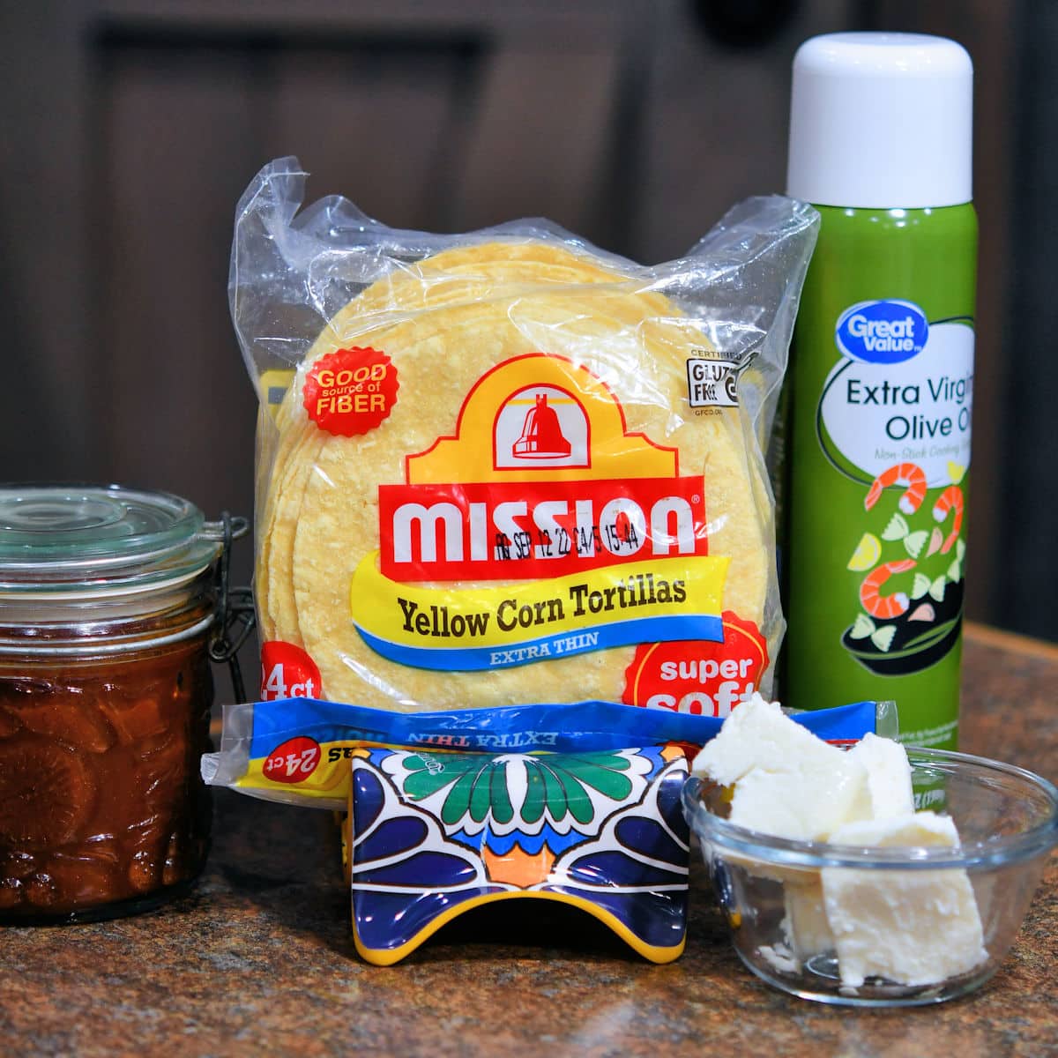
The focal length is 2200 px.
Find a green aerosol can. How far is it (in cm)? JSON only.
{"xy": [882, 376], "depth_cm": 61.3}
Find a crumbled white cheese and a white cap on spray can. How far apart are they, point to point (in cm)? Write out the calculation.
Crumbled white cheese: pixel (853, 815), depth: about 52.8 cm
White cap on spray can: pixel (882, 122), depth: about 60.8 cm
Offset in the image plane: about 18.2 cm
Depth offset = 60.8 - 52.8 = 8.0 cm
Total distance = sqrt(offset in the image plane^2 + depth offset^2) = sqrt(18.2^2 + 8.0^2) = 19.9 cm
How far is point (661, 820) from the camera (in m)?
0.559
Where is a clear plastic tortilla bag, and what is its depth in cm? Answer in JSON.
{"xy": [513, 458], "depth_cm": 58.7}
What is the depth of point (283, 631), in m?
0.589
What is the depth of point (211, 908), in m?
0.589
